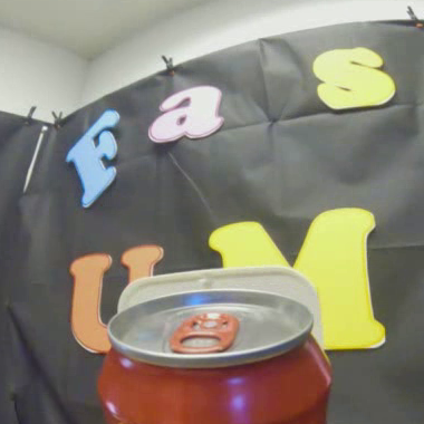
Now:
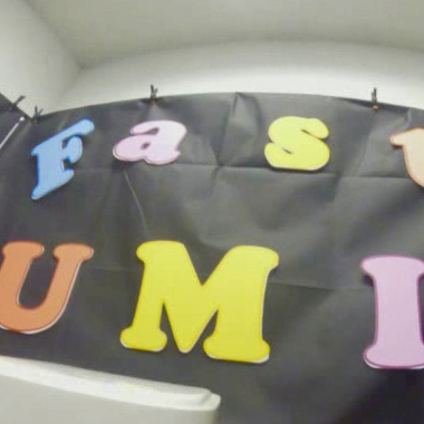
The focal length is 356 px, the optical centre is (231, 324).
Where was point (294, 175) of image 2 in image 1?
[362, 114]
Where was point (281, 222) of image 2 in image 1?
[366, 172]
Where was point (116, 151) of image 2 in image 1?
[152, 134]
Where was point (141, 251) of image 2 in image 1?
[214, 240]
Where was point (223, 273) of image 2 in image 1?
[313, 248]
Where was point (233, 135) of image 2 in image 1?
[276, 85]
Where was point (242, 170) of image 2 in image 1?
[301, 120]
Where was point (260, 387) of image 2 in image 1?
[381, 377]
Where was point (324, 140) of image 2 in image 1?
[380, 68]
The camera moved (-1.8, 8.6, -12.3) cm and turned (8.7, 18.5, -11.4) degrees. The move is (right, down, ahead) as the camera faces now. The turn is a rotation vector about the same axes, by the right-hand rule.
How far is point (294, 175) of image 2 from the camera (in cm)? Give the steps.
Same point in image 1: (362, 114)
Lens distortion: too large to triangulate
Depth ~ 87.8 cm
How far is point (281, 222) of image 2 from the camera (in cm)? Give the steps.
Same point in image 1: (366, 172)
Lens distortion: too large to triangulate
Depth ~ 85.2 cm
